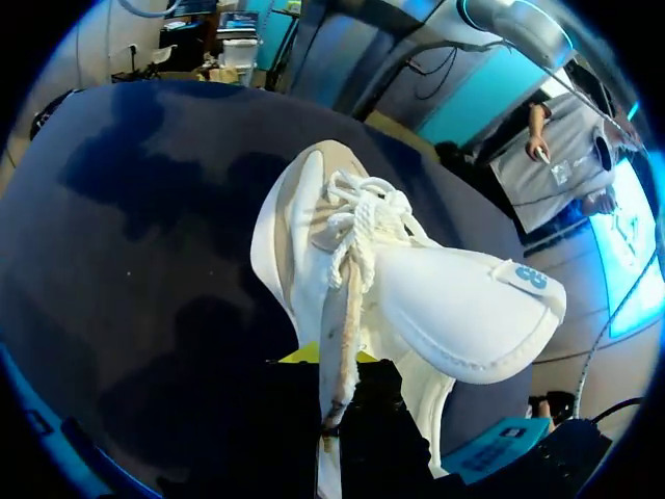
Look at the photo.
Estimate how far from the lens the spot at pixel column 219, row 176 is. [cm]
24.7 cm
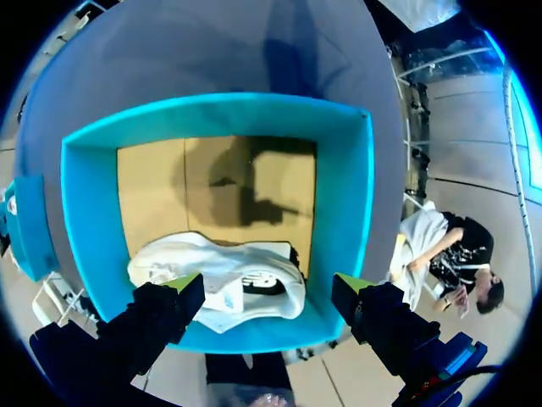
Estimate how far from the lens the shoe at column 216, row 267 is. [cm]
21.2 cm
